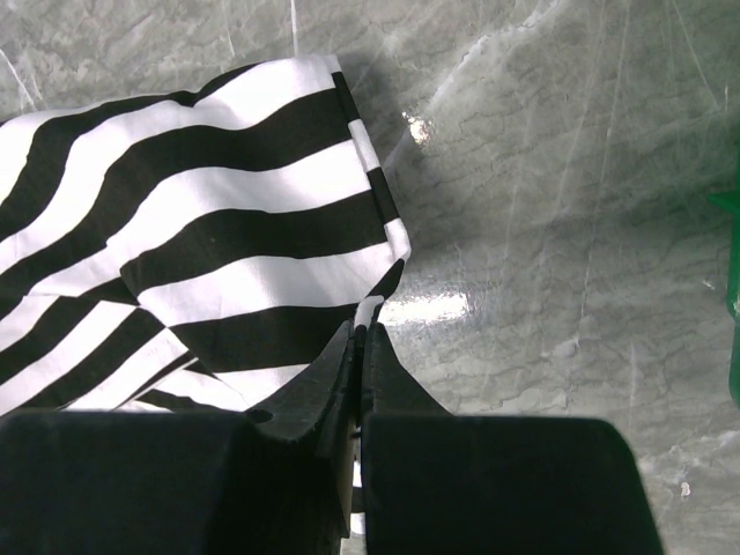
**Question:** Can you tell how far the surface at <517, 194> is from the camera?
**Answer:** 0.180 metres

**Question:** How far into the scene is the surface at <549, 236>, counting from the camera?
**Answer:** 0.181 metres

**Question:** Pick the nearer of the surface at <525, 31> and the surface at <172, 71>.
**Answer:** the surface at <525, 31>

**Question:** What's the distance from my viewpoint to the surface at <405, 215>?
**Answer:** 0.197 metres

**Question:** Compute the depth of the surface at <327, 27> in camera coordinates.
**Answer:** 0.181 metres

